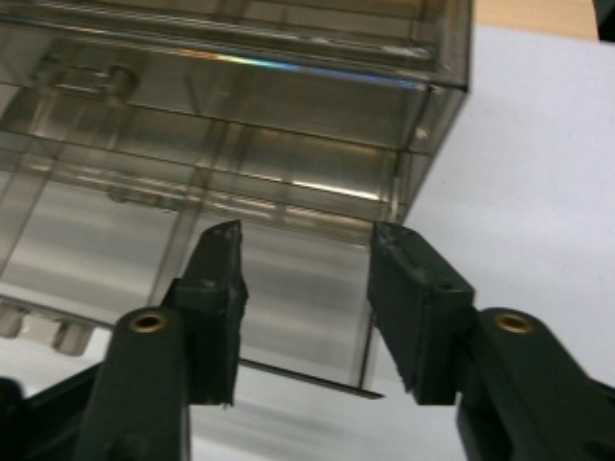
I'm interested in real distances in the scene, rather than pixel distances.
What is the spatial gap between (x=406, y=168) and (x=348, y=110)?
3.1 centimetres

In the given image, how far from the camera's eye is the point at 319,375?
0.175 meters

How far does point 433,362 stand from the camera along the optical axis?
75 millimetres

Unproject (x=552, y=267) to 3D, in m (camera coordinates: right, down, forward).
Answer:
(0.111, 0.017, 0.200)

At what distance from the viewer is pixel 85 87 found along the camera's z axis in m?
0.131

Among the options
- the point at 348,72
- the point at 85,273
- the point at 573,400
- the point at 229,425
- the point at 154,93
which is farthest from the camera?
the point at 85,273

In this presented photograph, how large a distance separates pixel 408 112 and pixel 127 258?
0.475ft

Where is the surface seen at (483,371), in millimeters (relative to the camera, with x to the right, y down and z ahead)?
(27, 22, 66)

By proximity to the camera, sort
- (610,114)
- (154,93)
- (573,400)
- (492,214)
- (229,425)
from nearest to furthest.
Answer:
(573,400) → (154,93) → (229,425) → (492,214) → (610,114)

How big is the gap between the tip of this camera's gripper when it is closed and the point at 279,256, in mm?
87

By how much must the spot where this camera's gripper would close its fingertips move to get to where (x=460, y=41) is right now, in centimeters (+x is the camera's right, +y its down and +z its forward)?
(4.2, -5.8, 0.4)

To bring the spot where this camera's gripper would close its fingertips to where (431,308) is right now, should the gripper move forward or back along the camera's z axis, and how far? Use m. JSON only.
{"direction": "back", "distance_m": 0.040}

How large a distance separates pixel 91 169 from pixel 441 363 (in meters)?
0.188

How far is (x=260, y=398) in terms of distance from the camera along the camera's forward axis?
0.559 ft

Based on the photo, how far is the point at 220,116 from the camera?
142 mm

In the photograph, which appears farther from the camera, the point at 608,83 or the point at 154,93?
the point at 608,83

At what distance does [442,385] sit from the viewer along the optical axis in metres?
0.075

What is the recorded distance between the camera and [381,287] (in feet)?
0.295

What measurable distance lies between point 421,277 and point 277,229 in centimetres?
13.3

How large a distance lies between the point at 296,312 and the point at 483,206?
107 millimetres

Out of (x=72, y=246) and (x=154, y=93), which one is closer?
(x=154, y=93)

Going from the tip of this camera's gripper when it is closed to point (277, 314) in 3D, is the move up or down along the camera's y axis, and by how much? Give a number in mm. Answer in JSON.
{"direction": "down", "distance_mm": 31}

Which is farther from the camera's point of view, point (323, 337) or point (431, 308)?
point (323, 337)

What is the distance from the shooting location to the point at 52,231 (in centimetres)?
20.1

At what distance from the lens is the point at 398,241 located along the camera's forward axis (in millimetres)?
92

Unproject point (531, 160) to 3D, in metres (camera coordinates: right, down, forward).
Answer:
(0.116, -0.037, 0.227)

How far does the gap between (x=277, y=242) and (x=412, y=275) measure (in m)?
0.128
